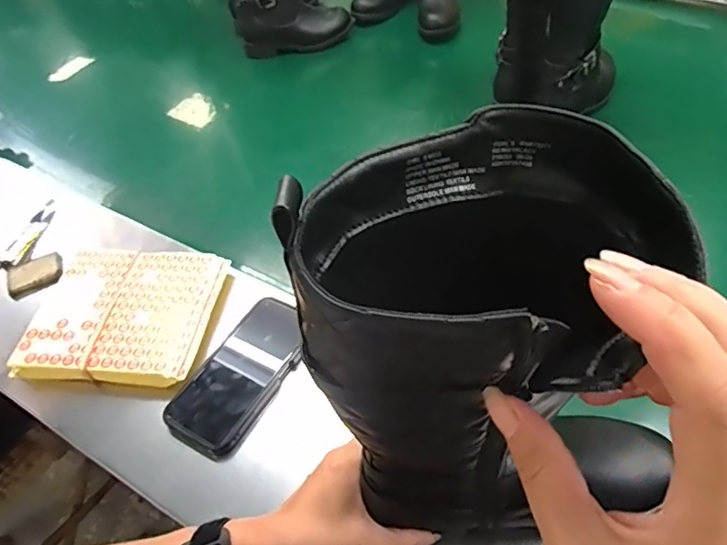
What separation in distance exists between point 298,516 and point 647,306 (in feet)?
1.057

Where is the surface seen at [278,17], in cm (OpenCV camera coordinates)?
(-14.3, -43.9, 95.4)

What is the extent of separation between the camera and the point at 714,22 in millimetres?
923

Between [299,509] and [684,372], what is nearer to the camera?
[684,372]

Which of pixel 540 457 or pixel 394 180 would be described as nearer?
pixel 540 457

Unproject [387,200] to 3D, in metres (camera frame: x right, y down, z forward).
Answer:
(0.011, -0.030, 0.230)

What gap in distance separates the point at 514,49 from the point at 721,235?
367 mm

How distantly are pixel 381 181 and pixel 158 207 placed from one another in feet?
3.921

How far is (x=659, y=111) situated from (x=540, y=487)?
809 mm

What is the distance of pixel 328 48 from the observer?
3.330ft

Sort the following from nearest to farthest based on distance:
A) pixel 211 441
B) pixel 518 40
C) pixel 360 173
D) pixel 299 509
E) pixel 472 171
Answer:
pixel 360 173 < pixel 472 171 < pixel 299 509 < pixel 211 441 < pixel 518 40

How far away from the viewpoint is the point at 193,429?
511mm

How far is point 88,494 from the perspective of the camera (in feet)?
3.333

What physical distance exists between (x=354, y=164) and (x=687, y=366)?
0.134 metres

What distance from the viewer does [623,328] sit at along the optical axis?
0.140 metres

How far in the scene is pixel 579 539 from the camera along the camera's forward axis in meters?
0.166

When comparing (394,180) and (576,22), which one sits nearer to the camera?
(394,180)

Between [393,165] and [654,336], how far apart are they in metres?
0.123

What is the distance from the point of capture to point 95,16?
135.2 cm

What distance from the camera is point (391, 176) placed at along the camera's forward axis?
224mm

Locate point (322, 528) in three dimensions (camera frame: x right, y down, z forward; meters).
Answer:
(-0.028, 0.182, 0.380)

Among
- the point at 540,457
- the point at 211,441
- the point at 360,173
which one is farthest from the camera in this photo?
the point at 211,441

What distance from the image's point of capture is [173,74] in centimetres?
109.9
